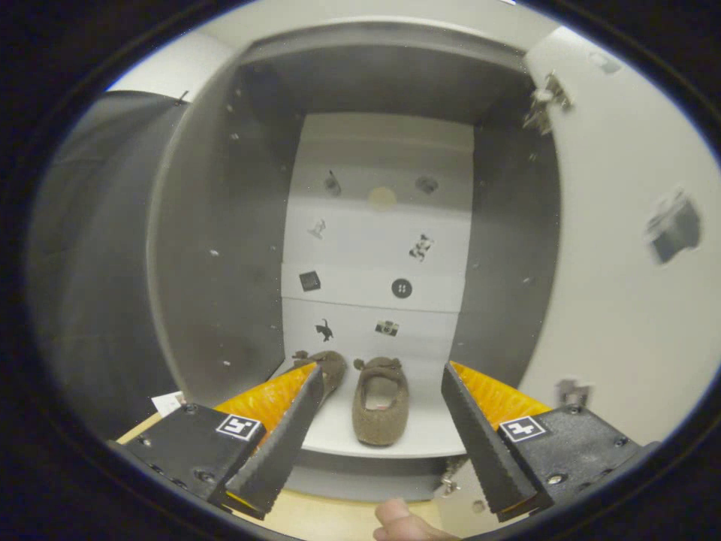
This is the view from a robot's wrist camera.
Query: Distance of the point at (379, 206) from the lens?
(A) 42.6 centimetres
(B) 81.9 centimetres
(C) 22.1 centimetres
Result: A
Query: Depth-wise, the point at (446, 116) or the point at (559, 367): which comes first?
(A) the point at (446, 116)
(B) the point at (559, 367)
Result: B
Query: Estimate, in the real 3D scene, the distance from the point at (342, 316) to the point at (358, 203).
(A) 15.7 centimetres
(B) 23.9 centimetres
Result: B
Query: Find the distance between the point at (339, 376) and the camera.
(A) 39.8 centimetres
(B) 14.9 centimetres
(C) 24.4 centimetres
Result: A
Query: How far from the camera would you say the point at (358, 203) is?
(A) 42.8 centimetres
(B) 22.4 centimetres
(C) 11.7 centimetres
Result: A
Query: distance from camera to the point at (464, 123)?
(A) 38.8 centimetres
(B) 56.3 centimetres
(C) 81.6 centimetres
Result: A
